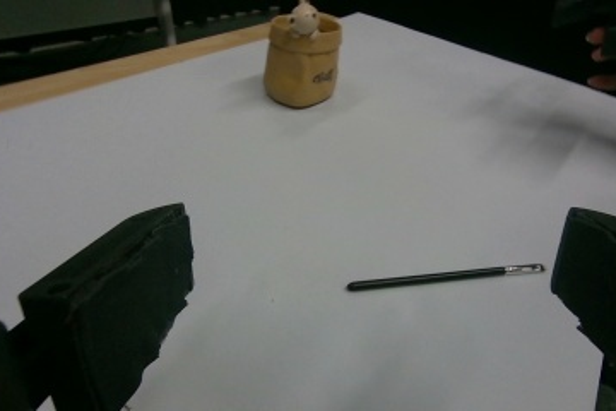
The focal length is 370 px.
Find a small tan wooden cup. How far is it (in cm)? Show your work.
Position in the image: (300, 72)
Edge pixels: (268, 55), (336, 64)
Size in pixels = √((336 − 268)² + (64 − 55)²) = 69 px
True size ≈ 7.2 cm
Distance from the camera = focal length × true size ÷ size in pixels = 370 × 7.2 ÷ 69 = 38.6 cm
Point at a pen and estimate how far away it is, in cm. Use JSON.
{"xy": [413, 279], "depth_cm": 24.0}
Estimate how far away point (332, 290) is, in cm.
22.9
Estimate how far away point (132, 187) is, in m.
0.279
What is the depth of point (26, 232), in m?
0.236
